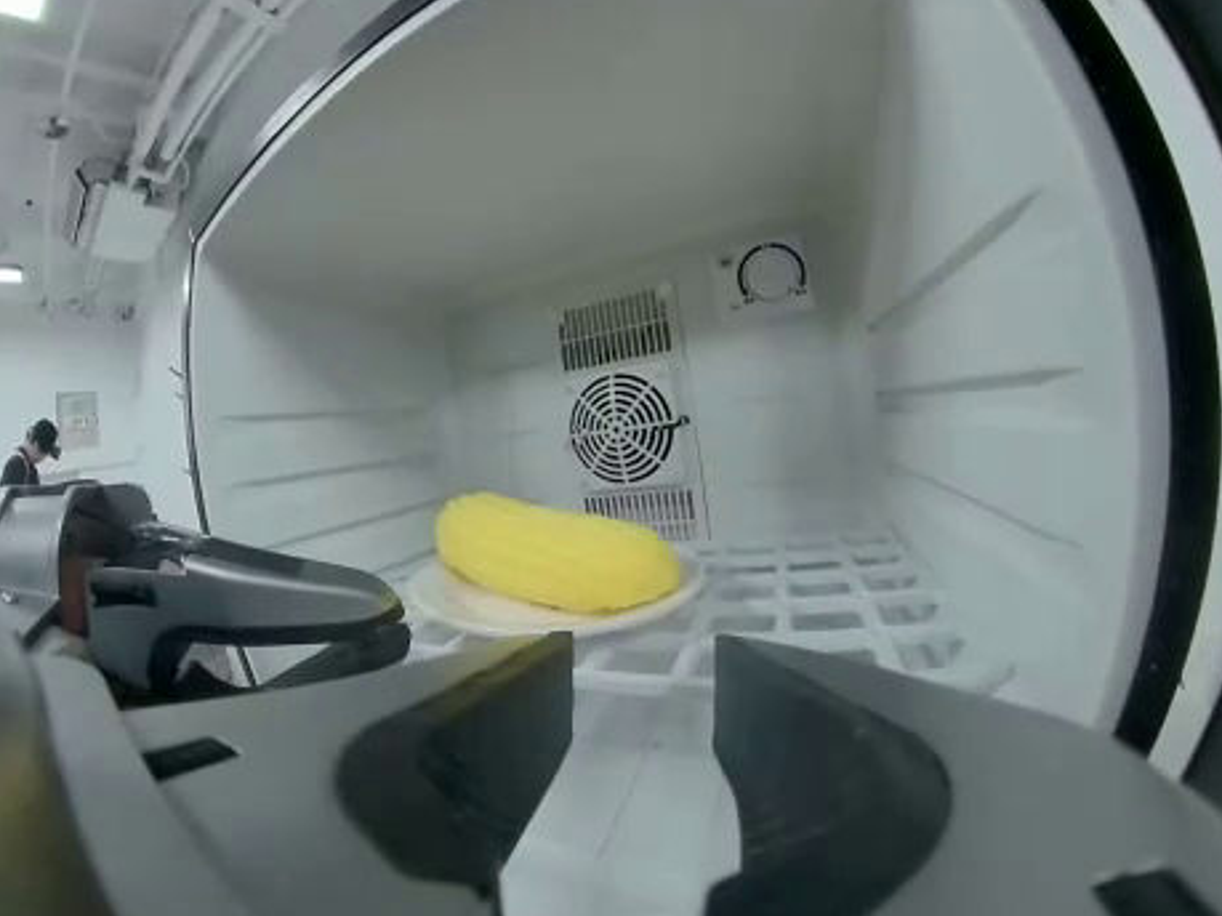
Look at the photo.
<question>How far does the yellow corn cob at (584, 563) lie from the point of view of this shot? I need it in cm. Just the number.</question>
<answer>15.6</answer>
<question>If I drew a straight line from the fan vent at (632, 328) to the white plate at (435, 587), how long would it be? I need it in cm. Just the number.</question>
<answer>20.7</answer>
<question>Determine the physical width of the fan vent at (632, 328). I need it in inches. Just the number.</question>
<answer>2.0</answer>
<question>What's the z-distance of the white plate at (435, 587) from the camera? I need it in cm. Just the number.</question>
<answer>18.5</answer>
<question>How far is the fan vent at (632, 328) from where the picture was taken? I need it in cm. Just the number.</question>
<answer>28.3</answer>
